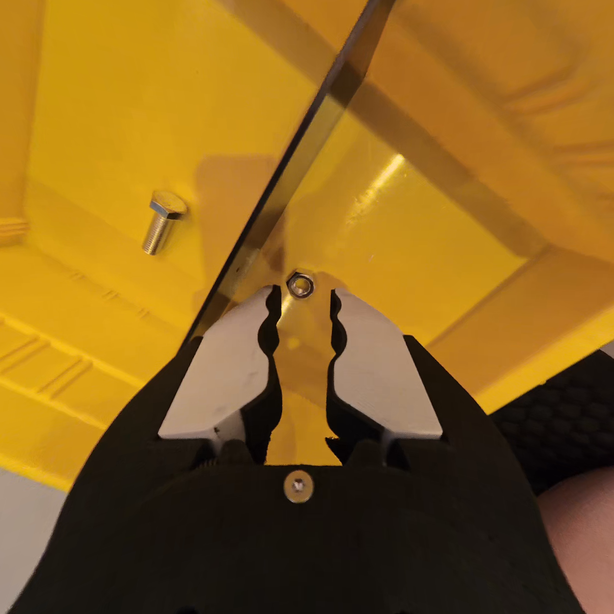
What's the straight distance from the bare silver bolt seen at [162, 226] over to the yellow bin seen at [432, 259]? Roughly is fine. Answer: about 15 cm
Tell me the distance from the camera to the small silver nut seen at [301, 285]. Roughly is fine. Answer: about 16 cm
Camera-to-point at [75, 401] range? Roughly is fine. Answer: about 13 cm
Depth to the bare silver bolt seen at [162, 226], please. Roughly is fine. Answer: about 14 cm
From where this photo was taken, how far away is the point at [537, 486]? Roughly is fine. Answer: about 21 cm
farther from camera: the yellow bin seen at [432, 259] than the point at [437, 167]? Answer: yep
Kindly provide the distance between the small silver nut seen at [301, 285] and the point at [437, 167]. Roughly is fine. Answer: about 9 cm
